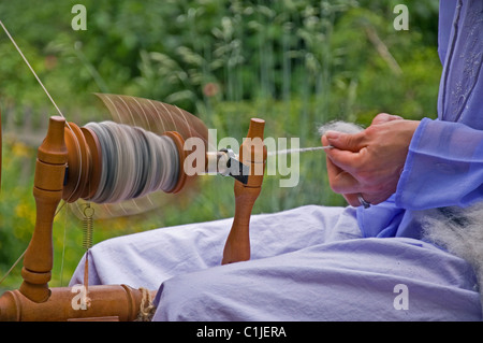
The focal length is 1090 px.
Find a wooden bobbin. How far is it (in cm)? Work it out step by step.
Position in the image: (181, 160)
Edges: (175, 131), (180, 189)
Apparent size = sqrt((180 - 175)**2 + (189 - 131)**2) = 58 px
True size ~ 6.5 cm
Distance from the camera = focal length * true size / apparent size = 1090 * 6.5 / 58 = 122.2 cm
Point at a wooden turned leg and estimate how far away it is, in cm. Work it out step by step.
Position in the image: (246, 195)
Edges: (234, 261), (260, 119)
Apparent size = sqrt((260 - 234)**2 + (261 - 119)**2) = 144 px
True size ~ 16.7 cm
Distance from the camera = focal length * true size / apparent size = 1090 * 16.7 / 144 = 126.4 cm
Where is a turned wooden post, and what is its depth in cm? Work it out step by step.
Position in the image: (45, 213)
Edges: (34, 301), (58, 116)
Apparent size = sqrt((58 - 34)**2 + (301 - 116)**2) = 187 px
True size ~ 19.1 cm
Distance from the camera = focal length * true size / apparent size = 1090 * 19.1 / 187 = 111.3 cm
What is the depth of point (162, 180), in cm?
120.6
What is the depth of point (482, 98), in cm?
122.1
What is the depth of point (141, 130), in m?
1.203
